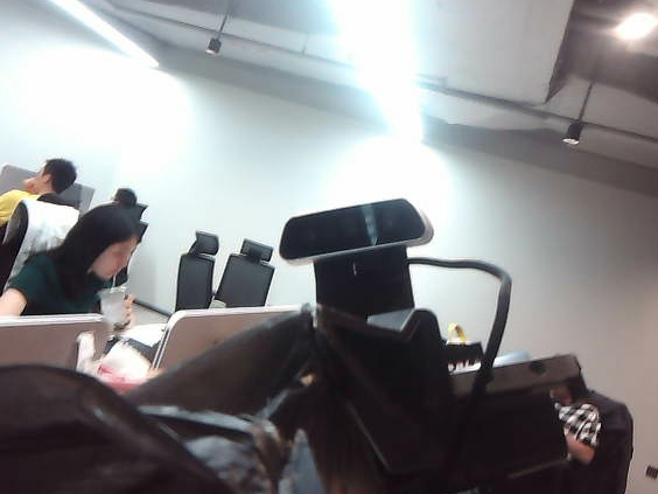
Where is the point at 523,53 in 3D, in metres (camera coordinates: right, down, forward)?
(1.200, -1.197, 3.250)

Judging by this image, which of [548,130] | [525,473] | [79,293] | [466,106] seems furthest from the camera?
[548,130]

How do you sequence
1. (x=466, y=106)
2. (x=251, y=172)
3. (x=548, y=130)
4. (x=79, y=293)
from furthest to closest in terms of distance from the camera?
(x=251, y=172)
(x=548, y=130)
(x=466, y=106)
(x=79, y=293)

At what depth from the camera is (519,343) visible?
469.0 cm

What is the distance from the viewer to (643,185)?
15.412ft

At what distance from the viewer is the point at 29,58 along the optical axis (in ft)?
17.937

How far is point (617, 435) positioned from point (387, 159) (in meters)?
3.118

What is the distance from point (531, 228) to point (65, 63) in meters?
5.094

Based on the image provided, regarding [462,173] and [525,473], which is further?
[462,173]

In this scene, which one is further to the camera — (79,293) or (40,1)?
(40,1)

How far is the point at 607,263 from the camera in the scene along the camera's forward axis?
4.646m

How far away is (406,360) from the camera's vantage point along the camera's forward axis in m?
0.216

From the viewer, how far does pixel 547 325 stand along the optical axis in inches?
183.50

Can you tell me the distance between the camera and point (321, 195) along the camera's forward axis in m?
5.297

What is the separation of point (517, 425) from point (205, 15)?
5283mm

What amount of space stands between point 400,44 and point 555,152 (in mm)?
2126

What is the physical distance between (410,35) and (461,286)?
237.4 cm

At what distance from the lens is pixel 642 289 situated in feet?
14.907

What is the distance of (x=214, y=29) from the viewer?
4881 mm

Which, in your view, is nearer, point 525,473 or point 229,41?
point 525,473

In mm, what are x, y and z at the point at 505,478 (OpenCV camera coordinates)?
(89, 117, 269)

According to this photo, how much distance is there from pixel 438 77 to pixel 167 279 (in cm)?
335.7

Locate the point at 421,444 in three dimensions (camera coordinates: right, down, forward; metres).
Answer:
(0.033, 0.071, 0.191)
